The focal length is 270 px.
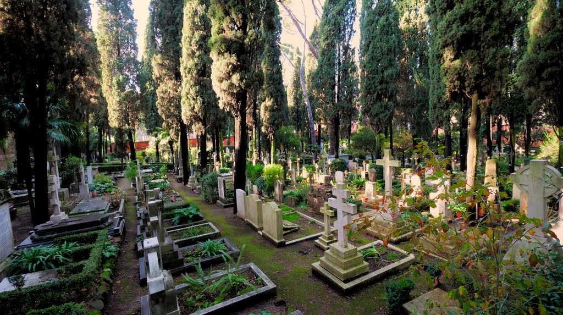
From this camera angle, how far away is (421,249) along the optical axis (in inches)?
111

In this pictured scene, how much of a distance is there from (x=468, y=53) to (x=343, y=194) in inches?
238

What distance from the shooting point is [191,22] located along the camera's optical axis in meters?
13.2

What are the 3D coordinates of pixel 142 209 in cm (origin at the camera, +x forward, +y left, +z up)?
(950, 495, -184)

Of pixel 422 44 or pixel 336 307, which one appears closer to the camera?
pixel 336 307

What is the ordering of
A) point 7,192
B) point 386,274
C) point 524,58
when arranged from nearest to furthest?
point 386,274 < point 7,192 < point 524,58

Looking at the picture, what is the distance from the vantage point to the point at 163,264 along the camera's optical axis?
5578 millimetres

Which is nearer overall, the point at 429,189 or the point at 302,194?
the point at 429,189

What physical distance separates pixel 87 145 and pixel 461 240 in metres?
25.4

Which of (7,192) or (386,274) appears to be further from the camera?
(7,192)

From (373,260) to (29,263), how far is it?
23.4ft

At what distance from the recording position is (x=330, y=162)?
17547 mm

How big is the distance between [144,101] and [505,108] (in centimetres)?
2681

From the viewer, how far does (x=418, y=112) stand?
61.7 feet

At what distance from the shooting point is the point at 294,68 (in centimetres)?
2994

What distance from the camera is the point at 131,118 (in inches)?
950

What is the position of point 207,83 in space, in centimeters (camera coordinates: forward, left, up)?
(1439, 399, 401)

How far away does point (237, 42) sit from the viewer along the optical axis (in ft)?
31.0

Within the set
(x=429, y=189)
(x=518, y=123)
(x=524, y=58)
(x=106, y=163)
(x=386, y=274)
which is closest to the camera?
(x=429, y=189)

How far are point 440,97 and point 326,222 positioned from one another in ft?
36.2

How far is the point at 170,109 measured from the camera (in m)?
15.7

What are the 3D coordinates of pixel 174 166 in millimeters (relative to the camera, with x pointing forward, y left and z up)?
(23422, 9446, -773)

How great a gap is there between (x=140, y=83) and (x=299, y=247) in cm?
2375
